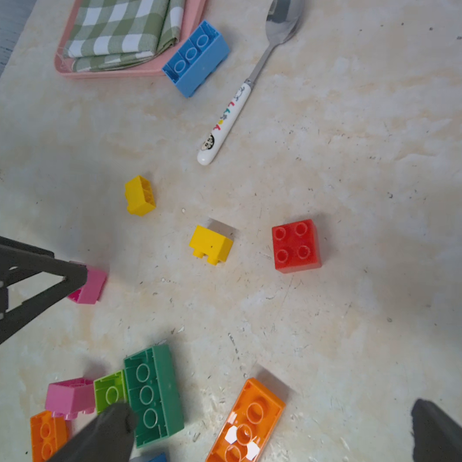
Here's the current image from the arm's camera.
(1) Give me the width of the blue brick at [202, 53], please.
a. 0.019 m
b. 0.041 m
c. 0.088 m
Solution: b.
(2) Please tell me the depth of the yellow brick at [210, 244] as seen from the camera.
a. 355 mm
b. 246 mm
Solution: b.
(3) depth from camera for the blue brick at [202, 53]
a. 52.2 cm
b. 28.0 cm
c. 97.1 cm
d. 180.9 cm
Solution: b.
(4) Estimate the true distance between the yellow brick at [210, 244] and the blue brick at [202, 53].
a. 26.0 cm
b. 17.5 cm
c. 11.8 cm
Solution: b.
